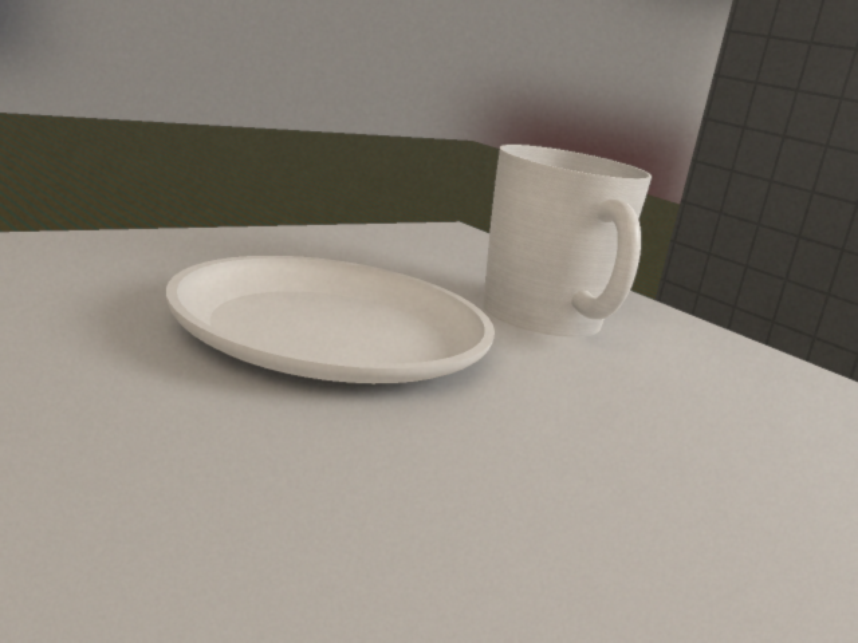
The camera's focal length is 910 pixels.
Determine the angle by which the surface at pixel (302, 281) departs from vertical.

63°

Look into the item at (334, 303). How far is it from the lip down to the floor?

0.01 m

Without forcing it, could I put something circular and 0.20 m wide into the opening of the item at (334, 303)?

no

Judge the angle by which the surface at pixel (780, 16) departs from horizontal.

90°

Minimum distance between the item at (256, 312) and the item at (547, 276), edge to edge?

0.03 m

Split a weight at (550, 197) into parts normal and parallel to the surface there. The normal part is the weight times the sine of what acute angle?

4°

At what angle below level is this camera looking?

18°

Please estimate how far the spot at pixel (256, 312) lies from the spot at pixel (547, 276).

0.13 m

